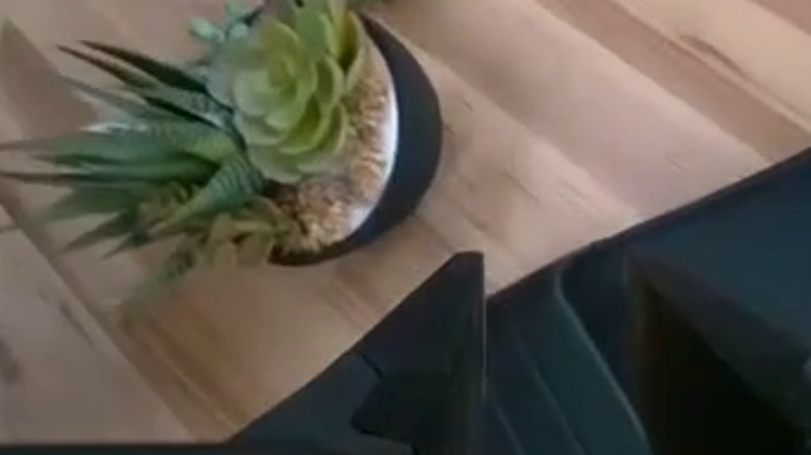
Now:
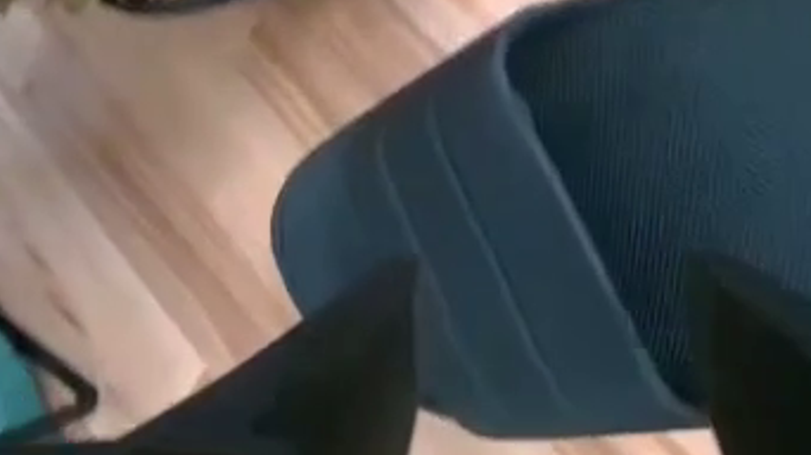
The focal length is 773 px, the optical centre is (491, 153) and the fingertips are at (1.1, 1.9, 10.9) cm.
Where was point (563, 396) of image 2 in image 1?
out of view
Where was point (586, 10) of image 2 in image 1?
[602, 249]
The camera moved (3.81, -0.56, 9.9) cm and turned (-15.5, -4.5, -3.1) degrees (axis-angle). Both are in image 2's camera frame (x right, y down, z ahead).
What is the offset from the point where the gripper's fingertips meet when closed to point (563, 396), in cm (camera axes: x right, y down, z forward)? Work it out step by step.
Same point in image 1: out of view, so can't triangulate
Depth ≈ 15.5 cm
Right of the camera = (x - centre x) × depth / focal length = (563 - 491) × 15.5 / 773 = 1.4 cm
Down from the camera = (y - centre y) × depth / focal length = (396 - 153) × 15.5 / 773 = 4.9 cm
From the fingertips = (right, down, depth) - fingertips = (1.4, 4.9, 15.5) - (1.1, 1.9, 10.9) = (0.3, 3.0, 4.6) cm
Would the fingertips close on that exact spot? no
